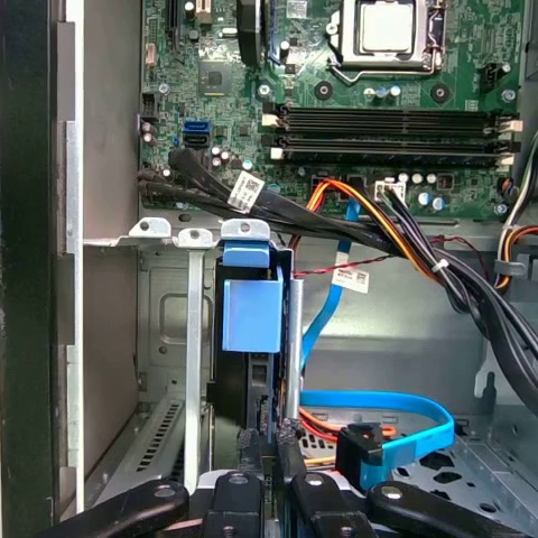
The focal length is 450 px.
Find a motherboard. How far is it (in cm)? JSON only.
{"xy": [379, 94], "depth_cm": 28.4}
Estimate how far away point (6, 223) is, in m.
0.145
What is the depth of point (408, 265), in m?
0.314
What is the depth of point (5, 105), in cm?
14.2
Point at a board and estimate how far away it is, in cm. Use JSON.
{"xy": [483, 28], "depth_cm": 28.1}
